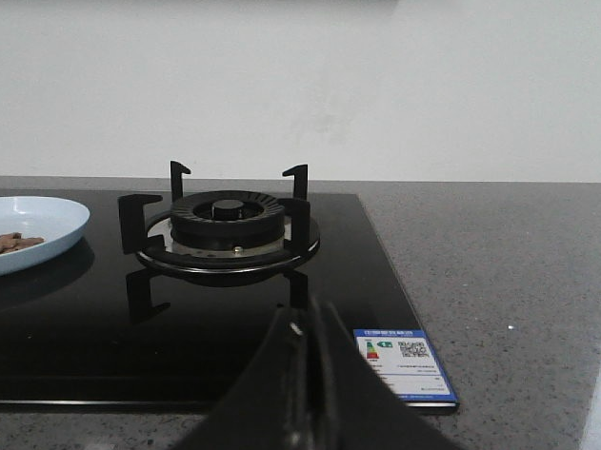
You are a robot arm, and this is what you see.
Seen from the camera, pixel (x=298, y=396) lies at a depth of 82 mm.
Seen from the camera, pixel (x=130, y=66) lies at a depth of 669 mm.
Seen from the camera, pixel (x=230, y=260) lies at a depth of 390 mm.
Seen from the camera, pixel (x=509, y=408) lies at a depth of 253 mm.
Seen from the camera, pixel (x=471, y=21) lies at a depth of 661 mm.
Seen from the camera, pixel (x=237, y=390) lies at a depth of 78 mm.
